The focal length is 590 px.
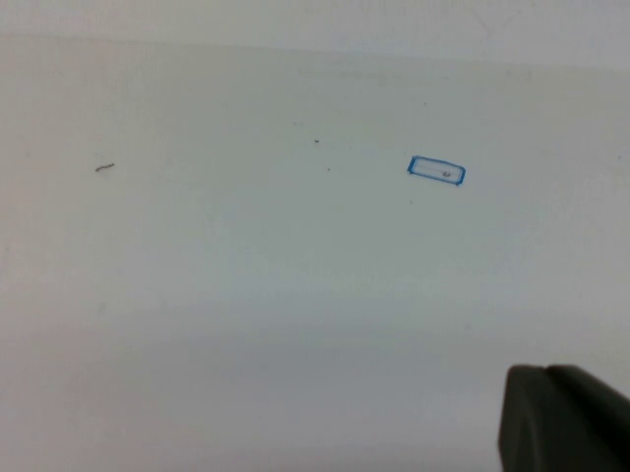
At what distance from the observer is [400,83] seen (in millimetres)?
503

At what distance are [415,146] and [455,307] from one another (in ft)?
0.50

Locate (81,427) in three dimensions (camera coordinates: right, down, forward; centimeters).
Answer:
(-9.6, 7.8, 25.4)

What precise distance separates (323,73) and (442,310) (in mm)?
262

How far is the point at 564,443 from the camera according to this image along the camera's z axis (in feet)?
0.28

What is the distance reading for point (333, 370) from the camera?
290mm

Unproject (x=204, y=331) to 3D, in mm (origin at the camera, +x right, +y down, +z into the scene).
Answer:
(-51, 45, 298)

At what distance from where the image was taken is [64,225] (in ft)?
1.12

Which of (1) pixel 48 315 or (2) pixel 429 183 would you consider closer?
(1) pixel 48 315

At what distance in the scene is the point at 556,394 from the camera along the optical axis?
99 millimetres

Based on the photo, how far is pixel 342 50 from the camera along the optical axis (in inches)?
21.16

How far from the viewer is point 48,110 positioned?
0.43 metres

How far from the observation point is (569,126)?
47.5 centimetres

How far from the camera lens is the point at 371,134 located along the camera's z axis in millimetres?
445

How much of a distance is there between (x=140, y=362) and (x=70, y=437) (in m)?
0.04

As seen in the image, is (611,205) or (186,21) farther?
(186,21)

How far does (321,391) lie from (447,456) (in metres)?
0.06

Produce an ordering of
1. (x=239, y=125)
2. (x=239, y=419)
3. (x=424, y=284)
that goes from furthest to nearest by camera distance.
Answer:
(x=239, y=125)
(x=424, y=284)
(x=239, y=419)

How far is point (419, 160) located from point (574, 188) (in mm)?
108

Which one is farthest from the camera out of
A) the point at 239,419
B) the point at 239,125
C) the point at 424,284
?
the point at 239,125

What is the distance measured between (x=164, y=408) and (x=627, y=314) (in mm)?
258

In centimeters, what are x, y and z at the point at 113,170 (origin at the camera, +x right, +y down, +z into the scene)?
(-12.4, -4.6, 38.3)

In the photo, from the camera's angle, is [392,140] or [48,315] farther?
[392,140]
